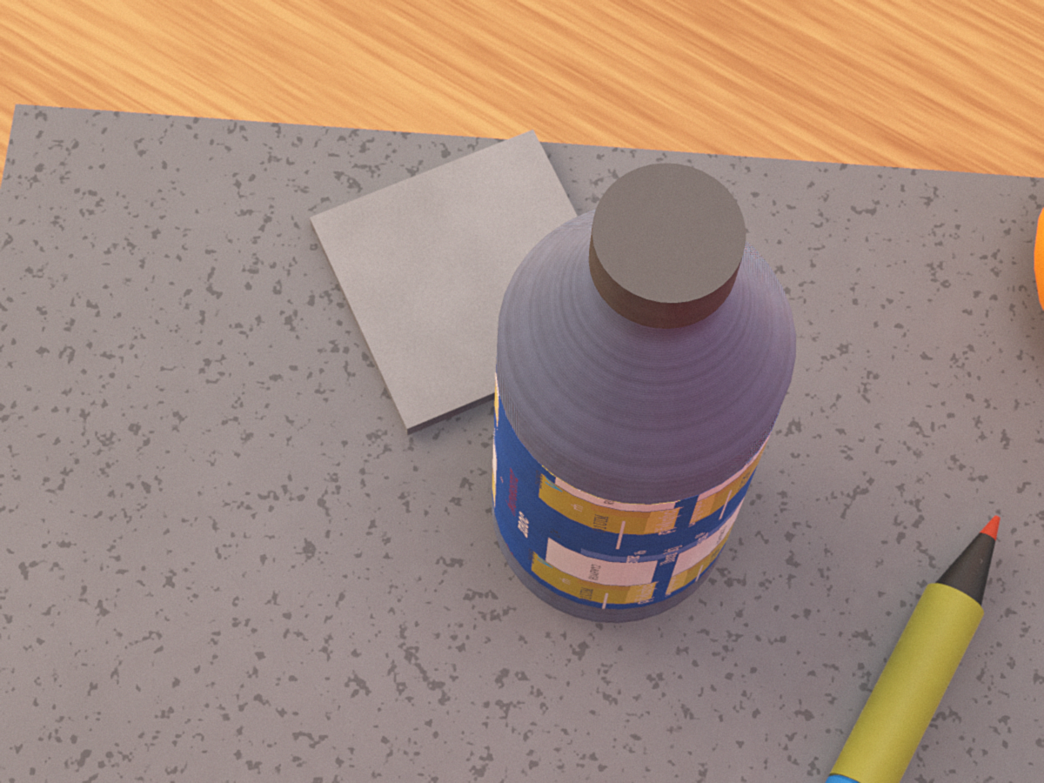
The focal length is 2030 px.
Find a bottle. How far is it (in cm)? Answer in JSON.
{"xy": [635, 395], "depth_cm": 41.9}
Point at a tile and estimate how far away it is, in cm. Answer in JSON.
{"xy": [441, 271], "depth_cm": 57.8}
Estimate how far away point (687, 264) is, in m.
0.392
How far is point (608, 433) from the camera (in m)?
0.427
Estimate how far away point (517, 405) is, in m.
0.438
